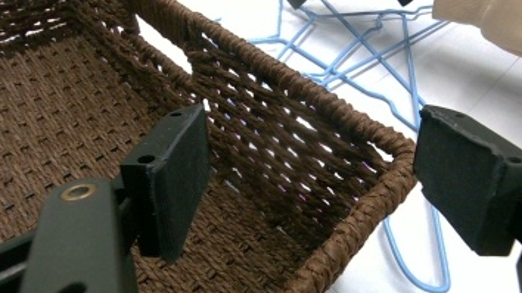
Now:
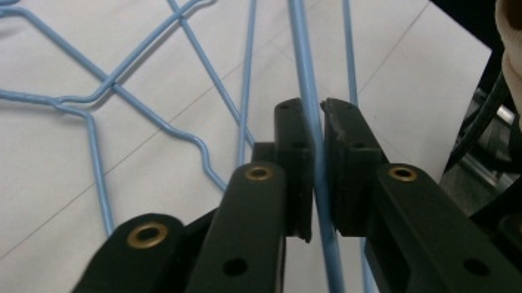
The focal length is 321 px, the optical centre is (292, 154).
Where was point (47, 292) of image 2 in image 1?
hidden
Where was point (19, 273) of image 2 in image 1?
hidden
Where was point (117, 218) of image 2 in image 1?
hidden
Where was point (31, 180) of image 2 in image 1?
hidden
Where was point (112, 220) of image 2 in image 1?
hidden
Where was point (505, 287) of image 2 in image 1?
on the gripper
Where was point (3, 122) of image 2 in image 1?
hidden
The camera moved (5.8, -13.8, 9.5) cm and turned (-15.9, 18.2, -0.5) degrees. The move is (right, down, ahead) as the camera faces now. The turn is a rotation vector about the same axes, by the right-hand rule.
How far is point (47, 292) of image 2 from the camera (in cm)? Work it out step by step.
Same point in image 1: hidden, so can't triangulate
Depth ≈ 15.8 cm
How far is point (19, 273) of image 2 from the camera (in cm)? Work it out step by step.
Same point in image 1: hidden, so can't triangulate
Depth ≈ 15.7 cm
